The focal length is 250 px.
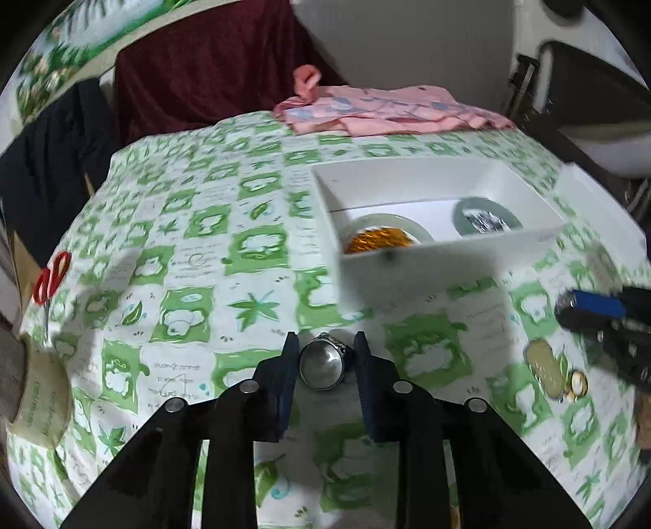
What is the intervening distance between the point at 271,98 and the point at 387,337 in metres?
0.50

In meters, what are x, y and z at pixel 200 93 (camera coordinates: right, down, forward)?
(-0.264, -0.383, 0.367)

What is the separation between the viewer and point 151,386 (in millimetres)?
108

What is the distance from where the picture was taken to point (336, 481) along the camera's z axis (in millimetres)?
84

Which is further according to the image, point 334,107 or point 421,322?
point 334,107

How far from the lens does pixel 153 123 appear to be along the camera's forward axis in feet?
1.25

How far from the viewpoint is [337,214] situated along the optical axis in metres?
0.19

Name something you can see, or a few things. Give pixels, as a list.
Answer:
- small gold ring [578, 385]
- silver ring [322, 362]
- tape roll [37, 391]

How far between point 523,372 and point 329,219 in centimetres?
14.3

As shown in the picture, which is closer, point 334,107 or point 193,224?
point 193,224

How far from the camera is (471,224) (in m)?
0.18

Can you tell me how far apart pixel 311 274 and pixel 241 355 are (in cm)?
6.6

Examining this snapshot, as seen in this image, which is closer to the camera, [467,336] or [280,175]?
[467,336]

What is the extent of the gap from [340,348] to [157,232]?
20.3 centimetres

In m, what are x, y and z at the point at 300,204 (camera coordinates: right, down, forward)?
(-0.022, -0.062, 0.206)

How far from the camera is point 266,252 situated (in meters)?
0.17

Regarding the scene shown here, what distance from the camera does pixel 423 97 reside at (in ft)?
1.66

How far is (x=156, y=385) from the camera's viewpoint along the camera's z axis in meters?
0.11
